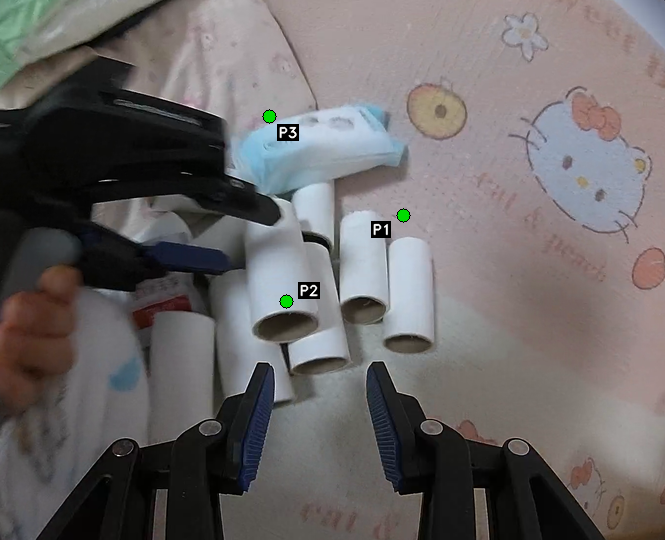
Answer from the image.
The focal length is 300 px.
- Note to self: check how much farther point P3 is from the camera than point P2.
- ~11.6 cm.
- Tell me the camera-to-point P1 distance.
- ~31.1 cm.
